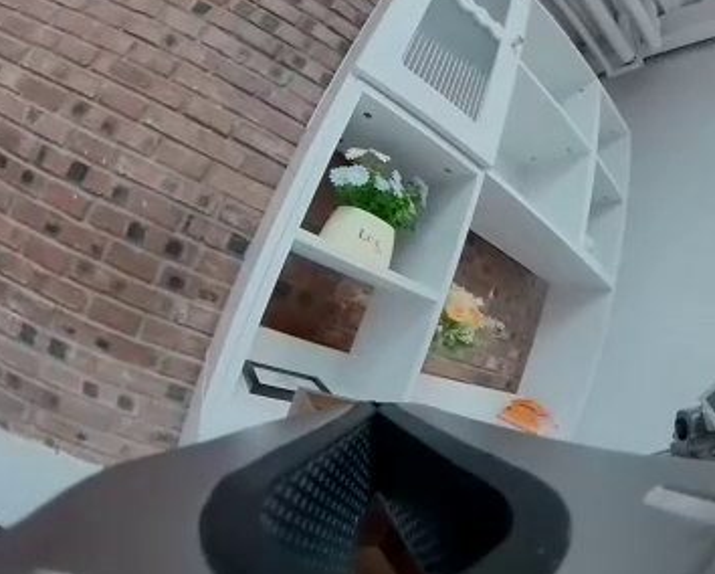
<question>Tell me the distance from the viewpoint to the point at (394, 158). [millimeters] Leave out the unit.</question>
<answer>555</answer>
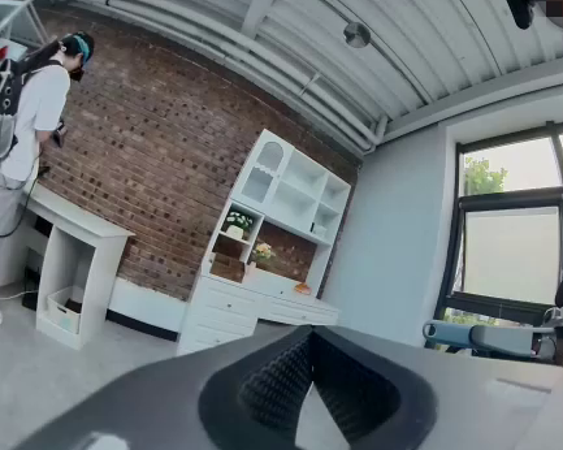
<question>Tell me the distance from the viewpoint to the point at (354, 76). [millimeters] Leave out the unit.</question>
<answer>1676</answer>
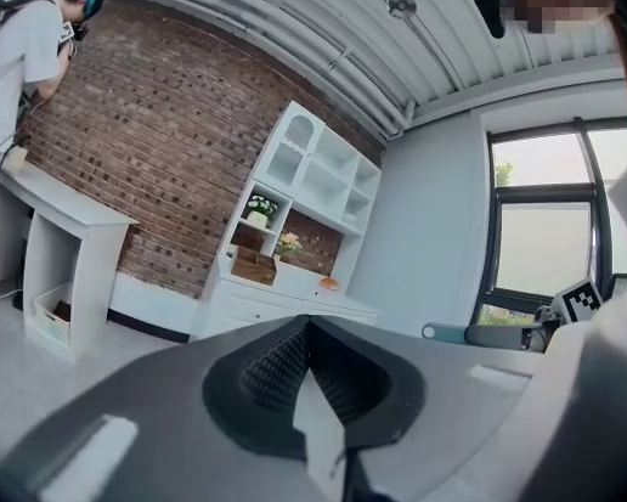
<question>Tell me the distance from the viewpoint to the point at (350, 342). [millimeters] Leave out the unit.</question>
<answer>72</answer>
